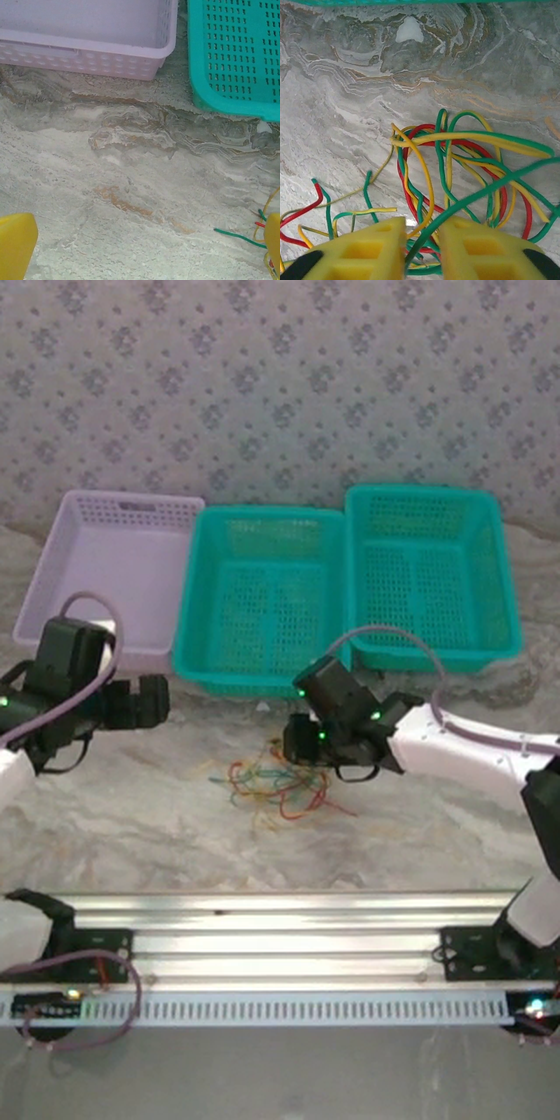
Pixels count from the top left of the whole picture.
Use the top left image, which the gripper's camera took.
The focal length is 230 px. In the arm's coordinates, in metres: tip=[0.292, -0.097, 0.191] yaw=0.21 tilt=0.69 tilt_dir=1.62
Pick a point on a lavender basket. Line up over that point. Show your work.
Lavender basket: pixel (74, 55)
Where the gripper would land: (131, 206)
Gap right in the picture ~ -0.062 m
Gap up in the picture ~ 0.149 m
Picture right, in the arm's axes = (cos(yaw), sin(yaw)) = (cos(0.21), sin(0.21)) = (0.978, 0.208)
Picture up, in the arm's axes = (-sin(yaw), cos(yaw)) = (-0.208, 0.978)
Move = gap right * picture right + gap up * picture up = -0.062 * (0.978, 0.208) + 0.149 * (-0.208, 0.978) = (-0.092, 0.133) m
Goal = tip + move = (0.292, -0.097) + (-0.092, 0.133) = (0.200, 0.036) m
Length of the move = sqrt((-0.092)**2 + 0.133**2) = 0.162 m
Lined up before the move (within 0.02 m)? 0.162 >= 0.02, so no
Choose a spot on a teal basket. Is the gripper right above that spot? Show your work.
Teal basket: pixel (261, 58)
Where the gripper would land: (131, 206)
Gap right in the picture ~ 0.178 m
Gap up in the picture ~ 0.196 m
Picture right, in the arm's axes = (cos(yaw), sin(yaw)) = (cos(0.21), sin(0.21)) = (0.978, 0.208)
Picture up, in the arm's axes = (-sin(yaw), cos(yaw)) = (-0.208, 0.978)
Move = gap right * picture right + gap up * picture up = 0.178 * (0.978, 0.208) + 0.196 * (-0.208, 0.978) = (0.133, 0.229) m
Goal = tip + move = (0.292, -0.097) + (0.133, 0.229) = (0.425, 0.132) m
Length of the move = sqrt(0.133**2 + 0.229**2) = 0.265 m
Lined up (within 0.02 m)? 0.265 >= 0.02, so no
